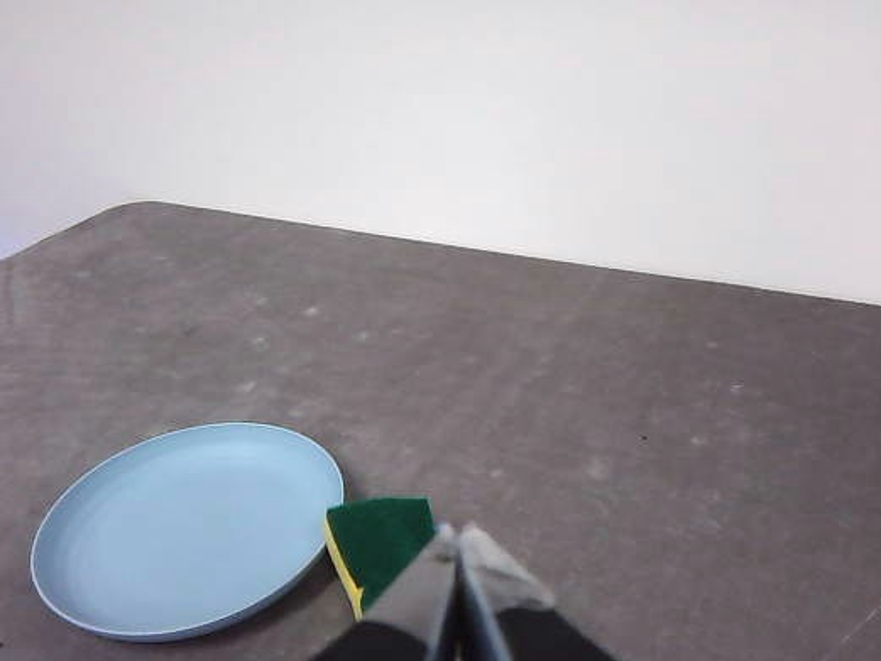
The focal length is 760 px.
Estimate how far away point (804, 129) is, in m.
0.682
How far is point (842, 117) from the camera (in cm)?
66.4
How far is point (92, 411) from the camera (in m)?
0.645
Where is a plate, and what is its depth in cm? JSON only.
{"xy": [185, 526], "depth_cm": 52.1}
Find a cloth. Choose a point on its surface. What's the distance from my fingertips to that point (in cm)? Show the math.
Where the fingertips would meet: pixel (459, 550), depth ≈ 13.4 cm
Cloth: pixel (376, 545), depth ≈ 44.9 cm
Forward = object depth − fingertip depth = 44.9 − 13.4 = 31.5 cm
Right of the fingertips ≈ -4.9 cm
Down from the fingertips ≈ 5.8 cm
Total distance = √(forward² + right² + down²) = √(31.5² + (-4.9)² + 5.8²) = 32.4 cm
